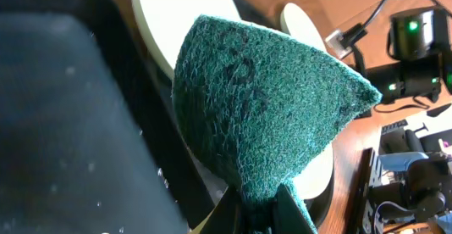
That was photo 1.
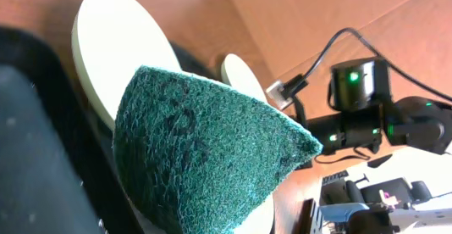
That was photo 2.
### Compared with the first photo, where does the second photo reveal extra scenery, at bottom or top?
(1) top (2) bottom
1

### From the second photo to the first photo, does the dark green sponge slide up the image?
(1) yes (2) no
1

